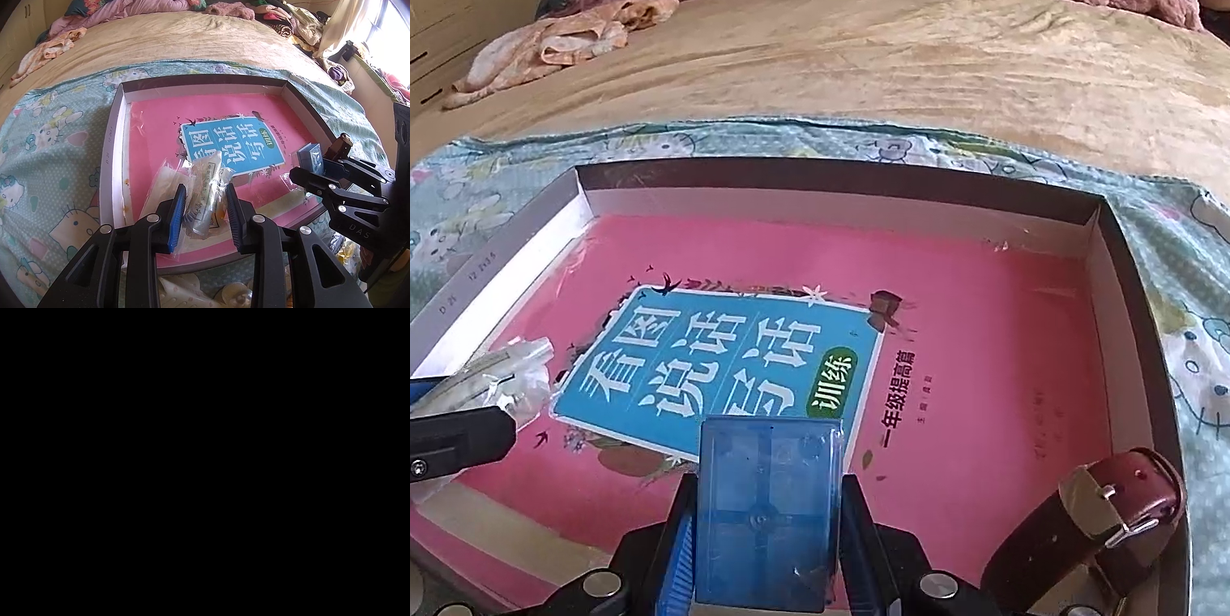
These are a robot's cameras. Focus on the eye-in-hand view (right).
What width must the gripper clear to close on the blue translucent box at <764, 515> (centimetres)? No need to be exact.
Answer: roughly 3 centimetres
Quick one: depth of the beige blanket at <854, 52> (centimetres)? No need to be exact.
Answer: roughly 47 centimetres
